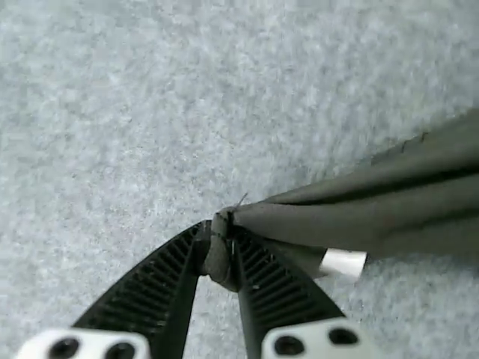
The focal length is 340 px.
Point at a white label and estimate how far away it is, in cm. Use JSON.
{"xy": [344, 263], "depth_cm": 14.8}
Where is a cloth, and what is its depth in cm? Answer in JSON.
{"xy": [374, 210], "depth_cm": 13.9}
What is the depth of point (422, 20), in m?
0.142
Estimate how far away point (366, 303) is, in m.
0.163
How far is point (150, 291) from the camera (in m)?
0.090
